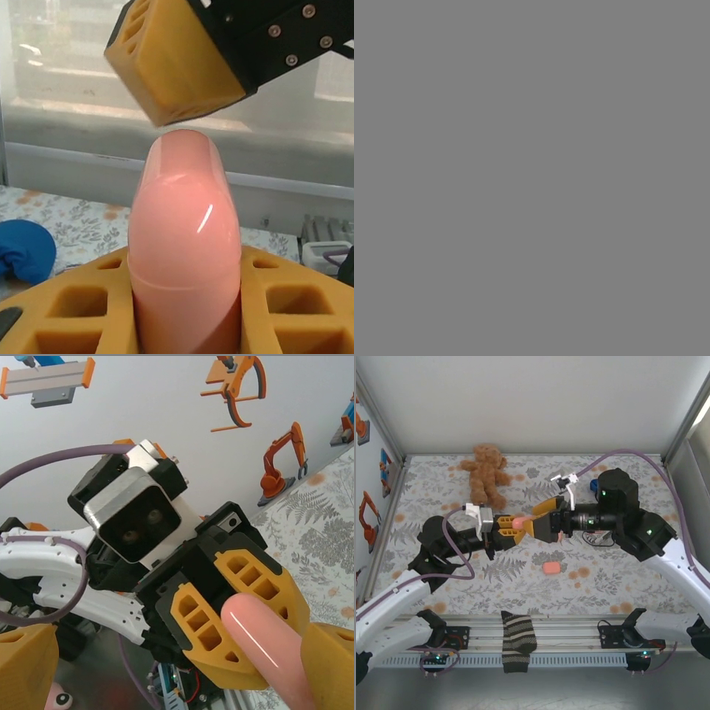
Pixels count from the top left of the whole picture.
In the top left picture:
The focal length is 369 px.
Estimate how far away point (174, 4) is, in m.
0.132
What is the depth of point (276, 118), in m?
0.787
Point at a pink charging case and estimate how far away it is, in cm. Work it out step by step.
Location: (184, 224)
Edges: (128, 242), (240, 242)
Apparent span = 240 - 128 = 112 px
Real span ~ 2.0 cm
Depth = focal length * real span / apparent span = 369 * 2.0 / 112 = 6.6 cm
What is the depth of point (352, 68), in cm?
72.9
